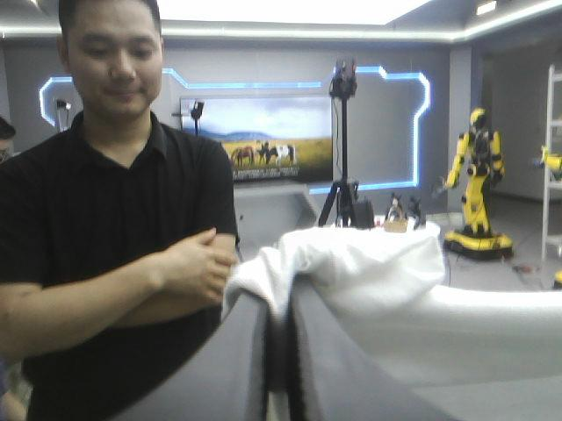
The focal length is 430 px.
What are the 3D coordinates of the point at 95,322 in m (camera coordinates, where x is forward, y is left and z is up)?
(0.633, 0.263, -0.193)

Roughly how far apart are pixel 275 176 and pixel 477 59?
2.678 metres

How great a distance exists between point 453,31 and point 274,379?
17.499 ft

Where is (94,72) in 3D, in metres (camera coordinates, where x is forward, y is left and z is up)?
(0.650, 0.271, 0.174)

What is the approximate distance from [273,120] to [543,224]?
2662 mm

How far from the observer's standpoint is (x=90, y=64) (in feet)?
2.118

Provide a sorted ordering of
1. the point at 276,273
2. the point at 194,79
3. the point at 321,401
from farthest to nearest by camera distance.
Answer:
the point at 194,79 → the point at 276,273 → the point at 321,401

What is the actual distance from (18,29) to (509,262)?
460.7cm

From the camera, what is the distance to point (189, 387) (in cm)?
6.7

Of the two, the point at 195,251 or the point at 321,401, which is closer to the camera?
the point at 321,401

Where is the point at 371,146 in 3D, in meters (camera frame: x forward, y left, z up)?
(4.588, -0.989, 0.455)

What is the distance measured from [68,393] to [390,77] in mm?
4491

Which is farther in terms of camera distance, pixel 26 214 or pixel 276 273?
pixel 26 214

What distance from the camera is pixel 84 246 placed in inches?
27.71

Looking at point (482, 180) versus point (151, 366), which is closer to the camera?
point (151, 366)

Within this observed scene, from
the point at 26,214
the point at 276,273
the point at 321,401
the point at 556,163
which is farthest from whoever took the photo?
the point at 556,163

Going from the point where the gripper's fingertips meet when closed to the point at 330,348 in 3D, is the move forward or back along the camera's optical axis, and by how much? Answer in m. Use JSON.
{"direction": "back", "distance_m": 0.041}

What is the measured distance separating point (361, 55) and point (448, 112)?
45.83 inches

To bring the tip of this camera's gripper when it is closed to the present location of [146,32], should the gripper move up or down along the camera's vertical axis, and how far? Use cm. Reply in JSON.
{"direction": "up", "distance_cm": 26.5}

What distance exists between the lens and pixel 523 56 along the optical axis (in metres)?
4.523

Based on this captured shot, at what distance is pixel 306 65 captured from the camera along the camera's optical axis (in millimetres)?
4477

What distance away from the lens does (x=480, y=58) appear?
4.876 meters

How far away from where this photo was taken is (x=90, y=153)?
0.717 m

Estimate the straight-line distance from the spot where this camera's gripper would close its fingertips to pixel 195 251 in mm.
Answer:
605

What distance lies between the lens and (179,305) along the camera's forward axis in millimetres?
706

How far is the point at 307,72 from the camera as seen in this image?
4477mm

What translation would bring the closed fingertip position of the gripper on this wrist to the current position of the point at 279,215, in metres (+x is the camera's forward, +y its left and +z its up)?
(4.096, -0.022, -0.226)
